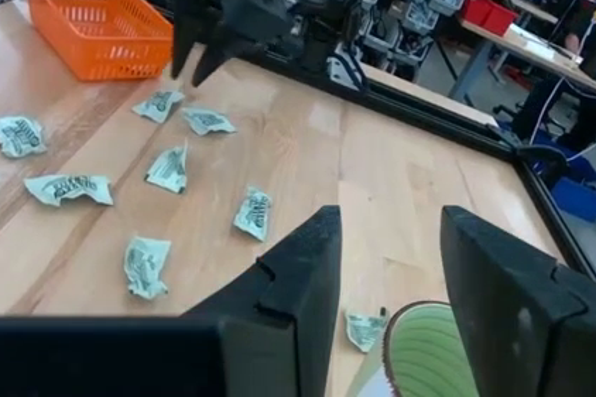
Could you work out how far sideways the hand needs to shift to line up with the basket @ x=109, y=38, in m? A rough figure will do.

Left by 0.24 m.

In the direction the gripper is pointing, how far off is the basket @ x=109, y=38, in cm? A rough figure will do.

~35 cm.

